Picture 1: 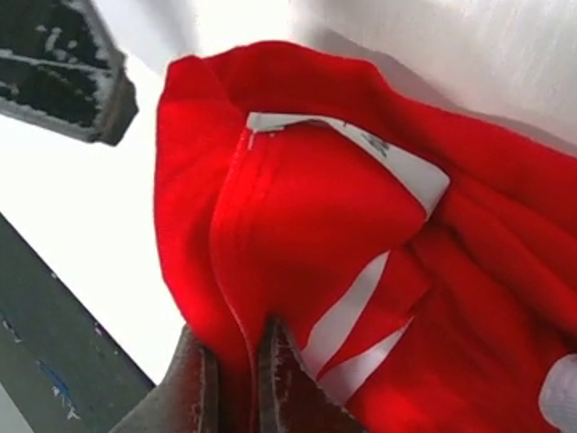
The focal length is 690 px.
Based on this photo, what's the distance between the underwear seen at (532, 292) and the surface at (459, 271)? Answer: Around 15 millimeters
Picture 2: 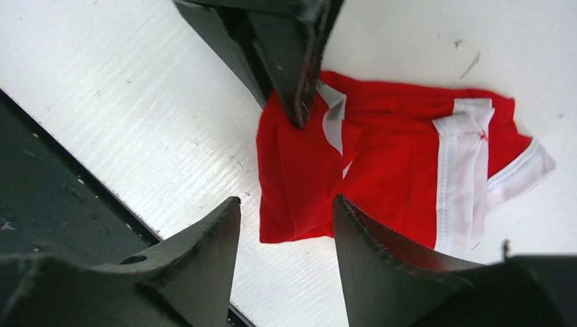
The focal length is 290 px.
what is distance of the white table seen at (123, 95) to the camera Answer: Around 191 millimeters
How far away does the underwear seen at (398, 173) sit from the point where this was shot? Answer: Around 194 millimeters
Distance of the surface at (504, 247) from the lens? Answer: Around 216 millimeters
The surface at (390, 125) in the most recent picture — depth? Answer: Around 188 millimeters
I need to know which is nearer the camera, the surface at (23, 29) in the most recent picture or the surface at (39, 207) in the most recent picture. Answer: The surface at (23, 29) in the most recent picture
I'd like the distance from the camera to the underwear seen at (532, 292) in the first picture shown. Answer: Around 122 millimeters
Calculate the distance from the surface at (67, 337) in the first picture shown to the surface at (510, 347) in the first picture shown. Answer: Around 242 millimeters
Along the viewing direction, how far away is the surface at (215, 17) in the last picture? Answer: Around 119 millimeters
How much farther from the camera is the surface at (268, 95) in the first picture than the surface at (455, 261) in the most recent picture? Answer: 79 millimeters
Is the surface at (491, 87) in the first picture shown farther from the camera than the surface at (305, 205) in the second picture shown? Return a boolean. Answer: False
